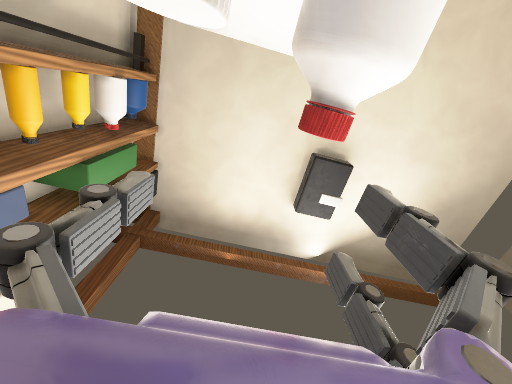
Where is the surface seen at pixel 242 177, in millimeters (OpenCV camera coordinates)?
(-126, -135, 2062)

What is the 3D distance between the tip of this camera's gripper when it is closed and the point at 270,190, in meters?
1.97

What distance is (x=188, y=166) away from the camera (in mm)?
2020

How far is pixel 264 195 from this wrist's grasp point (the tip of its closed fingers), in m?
1.99

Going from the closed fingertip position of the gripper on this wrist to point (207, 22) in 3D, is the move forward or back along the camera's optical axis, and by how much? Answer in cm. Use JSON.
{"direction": "back", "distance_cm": 6.8}

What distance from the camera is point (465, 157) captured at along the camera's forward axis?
1.98 meters

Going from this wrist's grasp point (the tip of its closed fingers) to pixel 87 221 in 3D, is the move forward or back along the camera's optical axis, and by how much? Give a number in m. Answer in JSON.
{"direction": "back", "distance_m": 0.062}

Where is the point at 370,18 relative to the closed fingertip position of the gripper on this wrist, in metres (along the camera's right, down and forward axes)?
(0.080, -0.130, 0.003)

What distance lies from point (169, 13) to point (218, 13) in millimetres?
28

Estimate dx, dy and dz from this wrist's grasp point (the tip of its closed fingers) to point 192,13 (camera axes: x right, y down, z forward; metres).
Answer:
(-0.019, -0.071, -0.074)

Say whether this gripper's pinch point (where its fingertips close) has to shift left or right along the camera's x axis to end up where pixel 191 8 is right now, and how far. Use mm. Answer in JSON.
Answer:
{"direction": "left", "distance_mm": 18}

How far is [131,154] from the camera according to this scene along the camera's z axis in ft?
4.75

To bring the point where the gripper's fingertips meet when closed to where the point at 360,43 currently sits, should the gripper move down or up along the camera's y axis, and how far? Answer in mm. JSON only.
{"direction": "up", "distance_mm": 117}

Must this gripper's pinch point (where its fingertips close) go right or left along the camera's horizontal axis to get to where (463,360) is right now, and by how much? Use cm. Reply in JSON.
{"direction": "right", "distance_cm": 3.7}

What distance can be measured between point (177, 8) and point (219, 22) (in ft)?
0.04

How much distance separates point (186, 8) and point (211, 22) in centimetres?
1.0

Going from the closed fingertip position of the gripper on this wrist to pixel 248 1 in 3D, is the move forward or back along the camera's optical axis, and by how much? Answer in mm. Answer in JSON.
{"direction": "forward", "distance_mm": 460}

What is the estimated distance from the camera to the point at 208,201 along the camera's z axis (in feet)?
7.10

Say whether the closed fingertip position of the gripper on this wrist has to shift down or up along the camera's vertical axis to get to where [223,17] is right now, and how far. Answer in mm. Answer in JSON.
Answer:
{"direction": "up", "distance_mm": 67}

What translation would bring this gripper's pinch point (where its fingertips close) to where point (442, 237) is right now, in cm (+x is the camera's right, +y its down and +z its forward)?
(7.7, 0.6, -5.8)
